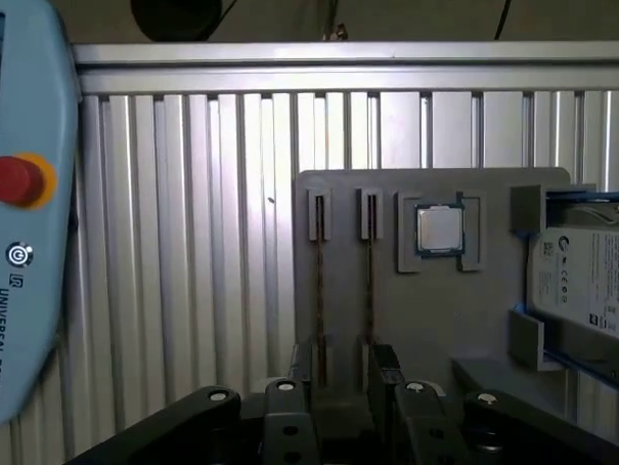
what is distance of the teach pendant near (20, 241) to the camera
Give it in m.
It's 0.265 m away.
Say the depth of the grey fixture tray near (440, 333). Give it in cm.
I'd estimate 30.5 cm.
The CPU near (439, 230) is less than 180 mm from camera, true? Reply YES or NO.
NO.
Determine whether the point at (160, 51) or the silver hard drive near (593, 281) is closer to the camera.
The silver hard drive near (593, 281).
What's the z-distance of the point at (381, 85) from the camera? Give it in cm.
30.0 cm, roughly.
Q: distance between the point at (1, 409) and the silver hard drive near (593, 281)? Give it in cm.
The distance is about 39.0 cm.
